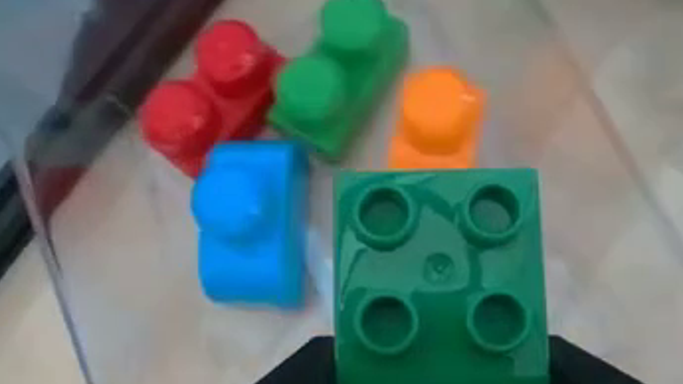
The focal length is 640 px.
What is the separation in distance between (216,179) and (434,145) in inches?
2.93

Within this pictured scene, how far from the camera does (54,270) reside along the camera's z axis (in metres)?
0.28

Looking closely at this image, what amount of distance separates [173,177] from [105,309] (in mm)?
63

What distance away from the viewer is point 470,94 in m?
0.22

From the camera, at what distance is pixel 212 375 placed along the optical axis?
0.26 metres

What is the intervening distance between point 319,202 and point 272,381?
18.7cm

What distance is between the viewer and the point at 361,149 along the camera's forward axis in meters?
0.28

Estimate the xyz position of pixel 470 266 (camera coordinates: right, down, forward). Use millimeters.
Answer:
(19, 11, 92)

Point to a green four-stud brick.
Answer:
(440,311)

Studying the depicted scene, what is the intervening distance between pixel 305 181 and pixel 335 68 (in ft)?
0.15

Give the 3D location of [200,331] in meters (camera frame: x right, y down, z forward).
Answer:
(-0.058, 0.058, 0.265)

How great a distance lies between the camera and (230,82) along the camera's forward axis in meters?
0.25

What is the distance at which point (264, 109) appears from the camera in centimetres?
27.0

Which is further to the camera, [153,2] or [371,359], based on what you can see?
[153,2]

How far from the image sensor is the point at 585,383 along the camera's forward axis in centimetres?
8.2

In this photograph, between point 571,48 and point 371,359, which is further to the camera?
point 571,48

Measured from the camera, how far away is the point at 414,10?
293mm
